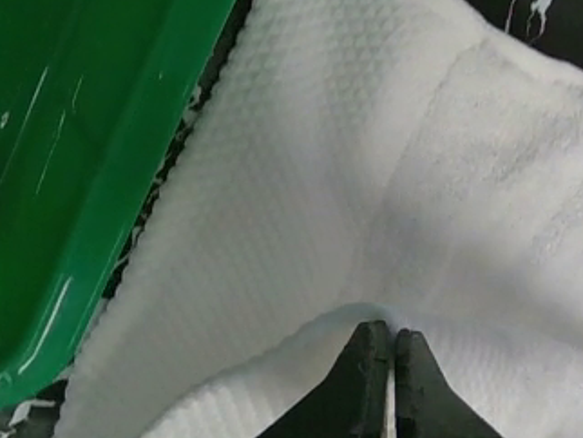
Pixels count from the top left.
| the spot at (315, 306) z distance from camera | 10.1 inches |
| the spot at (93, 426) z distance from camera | 9.6 inches |
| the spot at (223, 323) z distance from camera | 9.6 inches |
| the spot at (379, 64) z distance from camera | 8.9 inches |
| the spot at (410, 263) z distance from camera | 10.4 inches |
